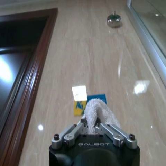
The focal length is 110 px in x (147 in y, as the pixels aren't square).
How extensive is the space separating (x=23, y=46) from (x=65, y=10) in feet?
1.325

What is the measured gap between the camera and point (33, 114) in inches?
16.27

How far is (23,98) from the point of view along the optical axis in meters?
0.437

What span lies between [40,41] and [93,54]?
0.338m

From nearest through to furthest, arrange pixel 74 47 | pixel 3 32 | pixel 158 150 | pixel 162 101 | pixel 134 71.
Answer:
pixel 158 150, pixel 162 101, pixel 134 71, pixel 74 47, pixel 3 32

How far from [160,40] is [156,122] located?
317 millimetres

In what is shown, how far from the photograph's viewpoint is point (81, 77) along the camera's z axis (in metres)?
0.491

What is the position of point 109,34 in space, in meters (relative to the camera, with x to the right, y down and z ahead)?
(0.154, -0.212, 0.658)

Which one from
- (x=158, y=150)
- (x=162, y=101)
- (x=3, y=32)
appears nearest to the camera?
(x=158, y=150)

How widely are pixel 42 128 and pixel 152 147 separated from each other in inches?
13.35

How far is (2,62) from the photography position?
2.689 ft

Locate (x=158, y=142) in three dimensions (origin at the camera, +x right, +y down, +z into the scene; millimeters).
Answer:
(216, 126, 316)

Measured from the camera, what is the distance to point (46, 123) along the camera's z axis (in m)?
0.388

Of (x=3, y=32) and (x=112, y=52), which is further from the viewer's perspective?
(x=3, y=32)

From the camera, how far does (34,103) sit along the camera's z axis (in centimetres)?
43.9

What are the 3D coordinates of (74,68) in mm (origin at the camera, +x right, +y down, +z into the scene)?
(-41, -50, 529)

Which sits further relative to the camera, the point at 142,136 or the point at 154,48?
the point at 154,48

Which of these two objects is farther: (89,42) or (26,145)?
(89,42)

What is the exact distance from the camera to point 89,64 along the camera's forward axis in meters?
0.533

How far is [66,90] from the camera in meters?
0.460

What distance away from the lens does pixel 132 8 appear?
2.397ft

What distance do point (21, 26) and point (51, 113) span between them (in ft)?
2.456

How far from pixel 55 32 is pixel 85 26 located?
0.669 ft
